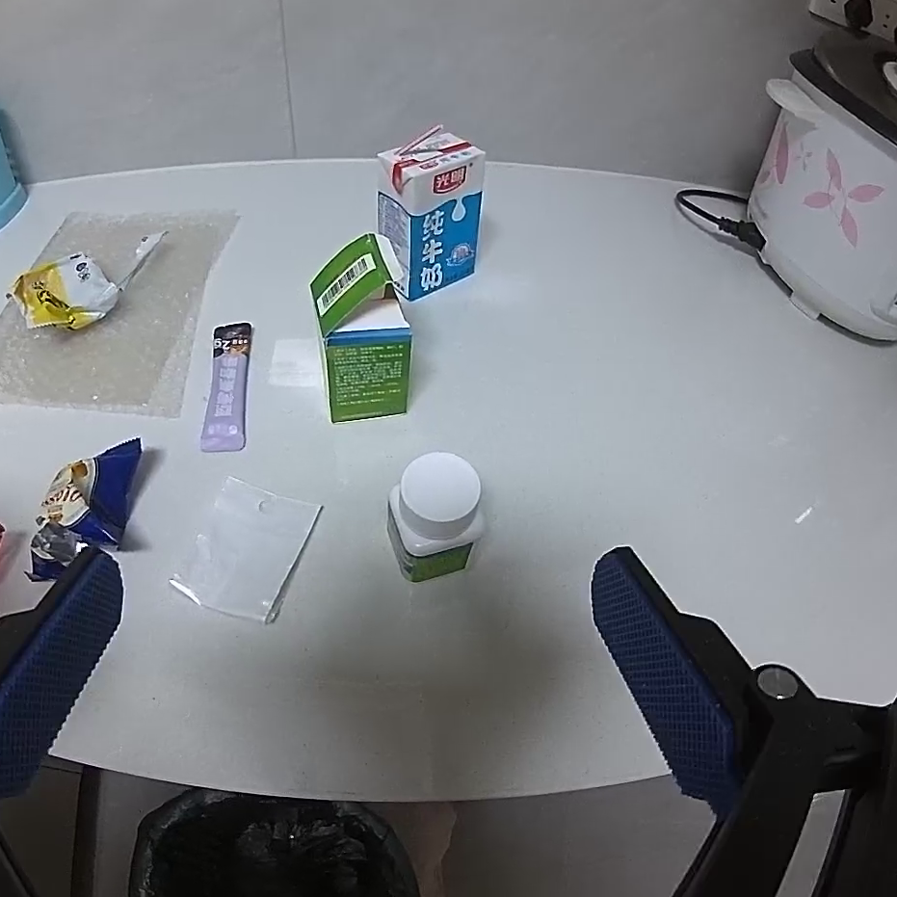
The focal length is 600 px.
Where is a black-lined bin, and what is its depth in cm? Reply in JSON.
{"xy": [277, 888], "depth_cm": 58.8}
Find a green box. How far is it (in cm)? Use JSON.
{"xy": [368, 354], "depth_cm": 32.6}
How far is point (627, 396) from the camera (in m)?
0.380
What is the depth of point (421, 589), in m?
0.302
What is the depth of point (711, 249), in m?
0.491
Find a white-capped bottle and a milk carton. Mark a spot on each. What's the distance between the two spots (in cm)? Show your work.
White-capped bottle: at (437, 514), depth ≈ 25.7 cm
Milk carton: at (433, 225), depth ≈ 40.0 cm
Difference in the image plane ≈ 17.0 cm
Depth difference = 40.0 − 25.7 = 14.3 cm
Distance = √(difference in the image plane² + depth difference²) = √(17.0² + 14.3²) = 22.2 cm
